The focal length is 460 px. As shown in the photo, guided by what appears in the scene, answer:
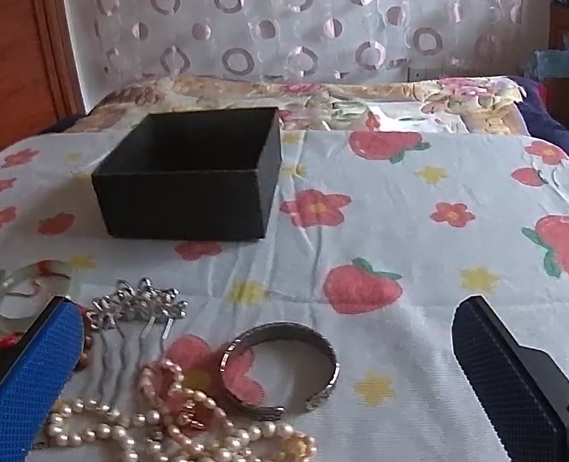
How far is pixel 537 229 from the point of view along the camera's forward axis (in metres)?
0.314

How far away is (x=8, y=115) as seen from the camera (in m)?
1.091

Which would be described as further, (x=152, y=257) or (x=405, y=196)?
(x=405, y=196)

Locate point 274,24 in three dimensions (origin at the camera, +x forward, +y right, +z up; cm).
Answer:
(201.7, -4.5, 97.6)

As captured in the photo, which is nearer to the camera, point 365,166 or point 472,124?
point 365,166

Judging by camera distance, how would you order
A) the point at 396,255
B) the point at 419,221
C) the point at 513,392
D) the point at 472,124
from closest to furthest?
1. the point at 513,392
2. the point at 396,255
3. the point at 419,221
4. the point at 472,124

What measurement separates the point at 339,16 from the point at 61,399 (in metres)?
2.099

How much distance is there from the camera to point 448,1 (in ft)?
6.030

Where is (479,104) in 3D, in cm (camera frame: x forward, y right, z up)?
(119.2, 56.6, 35.1)

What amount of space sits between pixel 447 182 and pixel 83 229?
317 millimetres

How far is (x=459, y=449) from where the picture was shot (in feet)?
0.608

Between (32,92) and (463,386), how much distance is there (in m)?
1.394

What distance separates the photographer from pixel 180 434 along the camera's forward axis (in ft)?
0.660

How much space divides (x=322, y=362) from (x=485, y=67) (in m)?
2.178

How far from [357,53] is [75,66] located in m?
1.521

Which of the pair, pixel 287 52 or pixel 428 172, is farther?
pixel 287 52

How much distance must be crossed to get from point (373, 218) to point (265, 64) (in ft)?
6.462

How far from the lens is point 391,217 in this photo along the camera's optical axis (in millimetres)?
345

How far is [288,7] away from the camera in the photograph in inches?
77.29

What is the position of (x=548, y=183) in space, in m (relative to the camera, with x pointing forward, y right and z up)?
(0.363, 0.240, 0.036)

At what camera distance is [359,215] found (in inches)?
13.79

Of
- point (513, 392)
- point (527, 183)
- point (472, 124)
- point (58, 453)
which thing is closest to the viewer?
point (513, 392)

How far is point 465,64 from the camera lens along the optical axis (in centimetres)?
199.9
